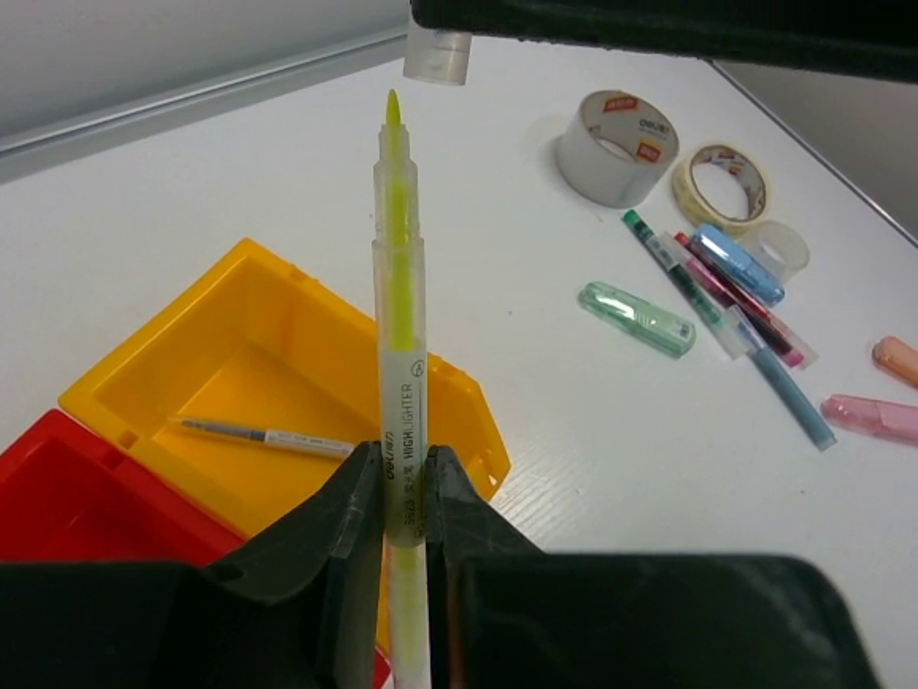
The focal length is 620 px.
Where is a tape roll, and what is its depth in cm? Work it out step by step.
Position in the image: (623, 123)
Edge pixels: (573, 120), (660, 179)
Size in the image = √((660 − 573)² + (179 − 120)²) = 105 px
Actual size ≈ 8.0 cm
Depth = focal length × actual size ÷ size in the image = 620 × 8.0 ÷ 105 = 47.2 cm
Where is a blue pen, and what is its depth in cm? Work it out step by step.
Position in the image: (807, 416)
Edge pixels: (727, 309), (829, 445)
Size in the image = √((829 − 727)² + (445 − 309)²) = 170 px
Actual size ≈ 11.8 cm
Depth = focal length × actual size ÷ size in the image = 620 × 11.8 ÷ 170 = 43.0 cm
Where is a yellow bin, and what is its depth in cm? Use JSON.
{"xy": [256, 348], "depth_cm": 36.1}
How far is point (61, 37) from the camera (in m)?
0.405
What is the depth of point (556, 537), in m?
0.357
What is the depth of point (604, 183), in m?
0.474
